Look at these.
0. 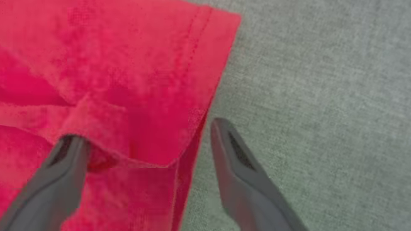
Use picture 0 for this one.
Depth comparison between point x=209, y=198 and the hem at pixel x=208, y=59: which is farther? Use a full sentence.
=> Given point x=209, y=198 and the hem at pixel x=208, y=59, the farther one from the lens is point x=209, y=198.
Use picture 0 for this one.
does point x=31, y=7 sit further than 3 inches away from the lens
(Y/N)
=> Y.
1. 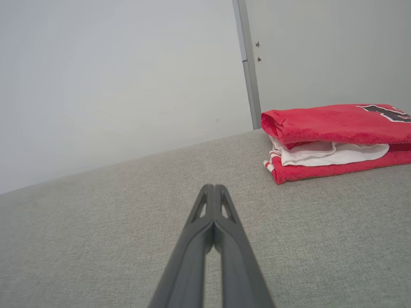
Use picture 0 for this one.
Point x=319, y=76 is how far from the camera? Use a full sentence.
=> Point x=319, y=76 is at a depth of 5.6 inches.
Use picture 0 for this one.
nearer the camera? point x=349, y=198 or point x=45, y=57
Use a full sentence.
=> Weighing point x=349, y=198 against point x=45, y=57 for camera distance, the nearer is point x=45, y=57.
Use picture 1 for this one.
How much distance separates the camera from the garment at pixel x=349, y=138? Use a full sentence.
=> The distance from the camera to the garment at pixel x=349, y=138 comes out to 9.3 inches.
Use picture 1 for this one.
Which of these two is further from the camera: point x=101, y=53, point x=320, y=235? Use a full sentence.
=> Depth comparison of point x=101, y=53 and point x=320, y=235: the farther is point x=101, y=53.
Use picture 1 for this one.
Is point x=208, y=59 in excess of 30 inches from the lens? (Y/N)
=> N.
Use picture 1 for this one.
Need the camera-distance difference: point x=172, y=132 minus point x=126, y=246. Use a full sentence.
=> The difference in camera distance, point x=172, y=132 minus point x=126, y=246, is 16.1 inches.
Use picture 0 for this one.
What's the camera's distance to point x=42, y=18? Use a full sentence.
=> In camera coordinates, point x=42, y=18 has a depth of 4.4 inches.
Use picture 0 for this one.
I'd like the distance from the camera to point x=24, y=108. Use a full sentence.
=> The image puts point x=24, y=108 at a depth of 4.6 inches.
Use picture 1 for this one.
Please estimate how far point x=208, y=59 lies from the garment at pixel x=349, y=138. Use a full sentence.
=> The direct distance between point x=208, y=59 and the garment at pixel x=349, y=138 works out to 15.9 inches.
